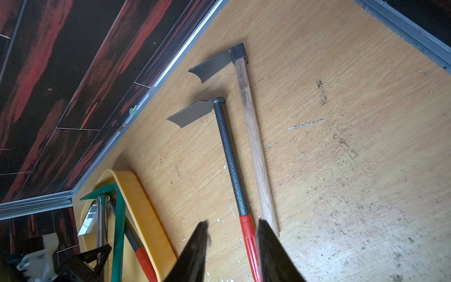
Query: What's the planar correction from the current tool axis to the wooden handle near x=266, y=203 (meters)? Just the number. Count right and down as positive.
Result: (+0.069, +0.138)
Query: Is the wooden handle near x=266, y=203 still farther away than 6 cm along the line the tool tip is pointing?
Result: yes
